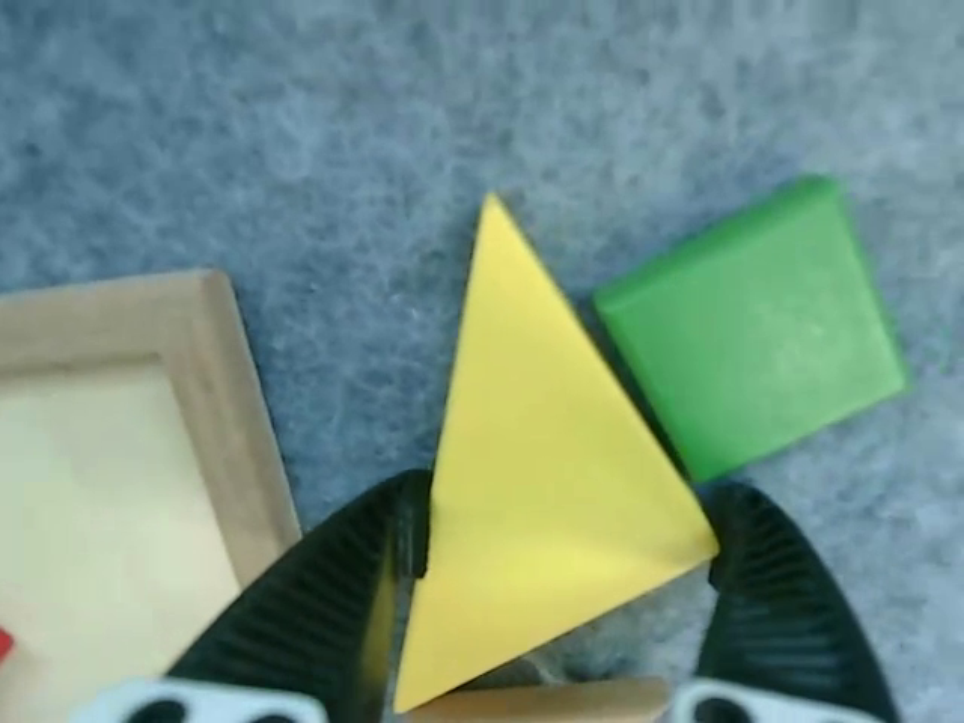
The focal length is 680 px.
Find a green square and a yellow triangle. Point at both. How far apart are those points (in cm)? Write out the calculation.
Green square: at (755, 339), depth ≈ 9.8 cm
Yellow triangle: at (564, 512), depth ≈ 10.7 cm
Offset across the image ≈ 3.8 cm
Depth offset = 10.7 - 9.8 = 0.9 cm
Straight-line distance = √(offset across the image² + depth offset²) = √(3.8² + 0.9²) = 3.9 cm
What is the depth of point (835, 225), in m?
0.092
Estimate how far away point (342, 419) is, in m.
0.114
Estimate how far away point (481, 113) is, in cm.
9.6
